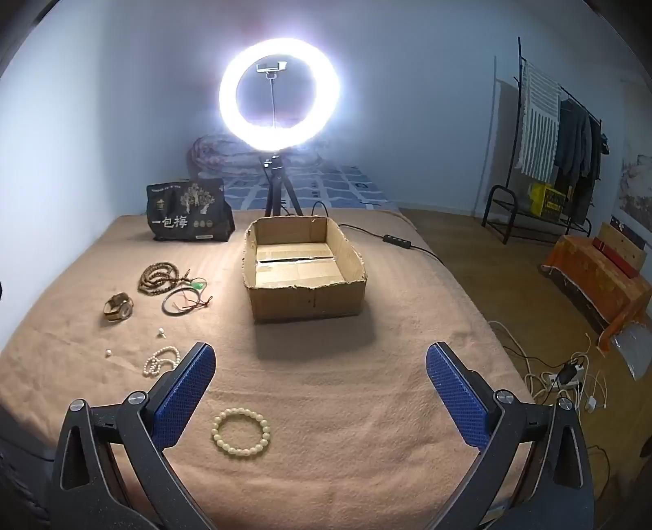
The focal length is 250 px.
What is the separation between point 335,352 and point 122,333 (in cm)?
33.5

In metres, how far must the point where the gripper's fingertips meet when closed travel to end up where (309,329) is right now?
0.223

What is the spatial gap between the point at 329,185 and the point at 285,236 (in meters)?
0.673

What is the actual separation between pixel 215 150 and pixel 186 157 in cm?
18.0

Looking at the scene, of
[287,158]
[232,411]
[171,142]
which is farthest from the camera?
[287,158]

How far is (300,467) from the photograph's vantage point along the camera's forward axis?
0.188 m

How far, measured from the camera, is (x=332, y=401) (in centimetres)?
25.4

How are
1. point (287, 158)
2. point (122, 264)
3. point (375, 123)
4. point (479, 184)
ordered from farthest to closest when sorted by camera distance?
point (479, 184), point (375, 123), point (287, 158), point (122, 264)

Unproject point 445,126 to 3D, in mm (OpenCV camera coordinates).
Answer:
(973, -1130, 1545)

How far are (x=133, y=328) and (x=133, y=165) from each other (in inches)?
30.34

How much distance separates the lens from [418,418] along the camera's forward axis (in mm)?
231

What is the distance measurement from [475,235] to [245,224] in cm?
162.5

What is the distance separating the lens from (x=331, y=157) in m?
1.687

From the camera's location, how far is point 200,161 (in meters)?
1.159

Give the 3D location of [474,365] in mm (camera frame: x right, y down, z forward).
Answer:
(217, 133, 290)

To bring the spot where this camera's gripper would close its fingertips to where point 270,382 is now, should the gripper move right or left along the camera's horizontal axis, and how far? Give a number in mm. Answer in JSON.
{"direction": "left", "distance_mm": 60}

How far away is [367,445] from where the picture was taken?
0.680 feet

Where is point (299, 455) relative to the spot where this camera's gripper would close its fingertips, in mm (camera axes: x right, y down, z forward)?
(-22, 145, 70)

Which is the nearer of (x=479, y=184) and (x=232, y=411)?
(x=232, y=411)

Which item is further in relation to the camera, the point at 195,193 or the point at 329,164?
the point at 329,164

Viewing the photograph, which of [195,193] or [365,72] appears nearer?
[195,193]

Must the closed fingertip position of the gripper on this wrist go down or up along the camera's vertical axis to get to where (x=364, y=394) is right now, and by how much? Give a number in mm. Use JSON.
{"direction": "down", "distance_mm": 105}

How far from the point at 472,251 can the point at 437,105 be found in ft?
3.754

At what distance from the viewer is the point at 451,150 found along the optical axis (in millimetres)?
1652

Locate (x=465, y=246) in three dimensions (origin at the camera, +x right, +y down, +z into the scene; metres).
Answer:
(0.931, -0.158, 1.415)

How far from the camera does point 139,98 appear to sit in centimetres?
61.0

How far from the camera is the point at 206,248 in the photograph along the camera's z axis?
539mm
